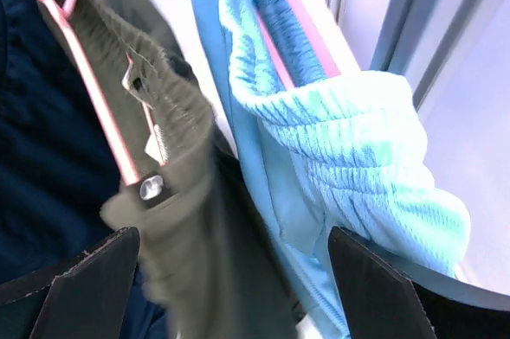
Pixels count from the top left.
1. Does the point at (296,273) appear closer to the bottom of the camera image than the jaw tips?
Yep.
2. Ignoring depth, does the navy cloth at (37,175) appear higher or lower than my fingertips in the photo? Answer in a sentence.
In the photo, the navy cloth at (37,175) appears higher than the fingertips.
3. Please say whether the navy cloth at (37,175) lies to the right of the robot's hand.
Nope
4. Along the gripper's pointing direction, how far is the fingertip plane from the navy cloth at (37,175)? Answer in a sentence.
In the gripper's forward direction, the gap from the tips to the navy cloth at (37,175) measures 0.122 m.
